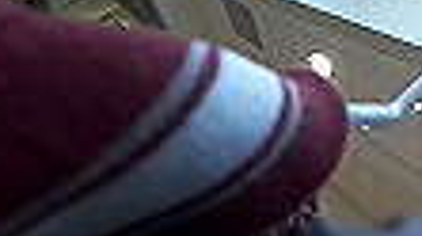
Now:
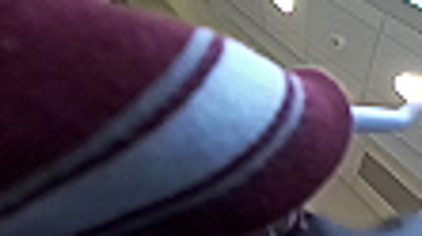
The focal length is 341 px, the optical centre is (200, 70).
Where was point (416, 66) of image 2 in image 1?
out of view
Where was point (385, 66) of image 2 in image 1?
out of view
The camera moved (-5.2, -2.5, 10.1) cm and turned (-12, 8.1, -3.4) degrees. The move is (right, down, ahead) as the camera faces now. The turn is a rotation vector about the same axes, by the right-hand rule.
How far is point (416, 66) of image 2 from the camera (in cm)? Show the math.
In image 1: out of view, so can't triangulate
Depth ≈ 202.1 cm
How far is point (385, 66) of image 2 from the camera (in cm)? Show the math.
In image 1: out of view, so can't triangulate
Depth ≈ 219.9 cm
